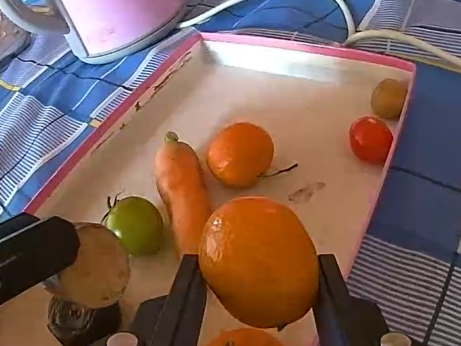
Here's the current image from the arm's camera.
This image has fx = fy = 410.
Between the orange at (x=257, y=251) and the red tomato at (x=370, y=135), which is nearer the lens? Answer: the orange
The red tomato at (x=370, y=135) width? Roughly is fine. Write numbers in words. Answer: three centimetres
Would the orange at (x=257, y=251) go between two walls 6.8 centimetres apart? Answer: yes
